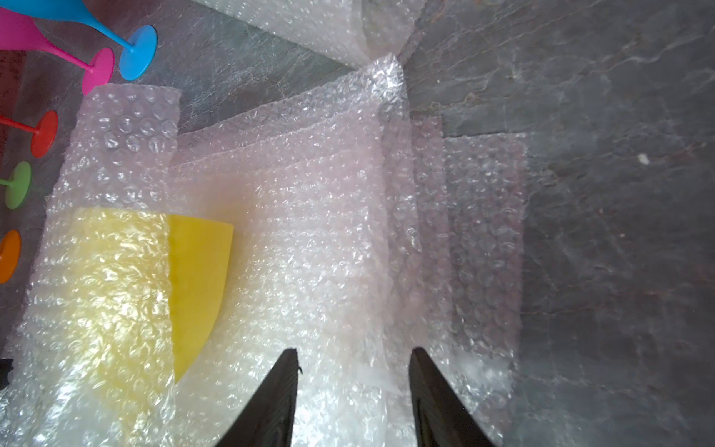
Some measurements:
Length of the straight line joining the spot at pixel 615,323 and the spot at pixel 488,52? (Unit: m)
0.167m
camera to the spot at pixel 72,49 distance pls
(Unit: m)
0.410m
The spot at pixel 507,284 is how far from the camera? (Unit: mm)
151mm
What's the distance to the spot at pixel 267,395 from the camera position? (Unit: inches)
2.8in
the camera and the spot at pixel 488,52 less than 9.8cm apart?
no
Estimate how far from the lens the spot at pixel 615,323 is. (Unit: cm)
13.7cm
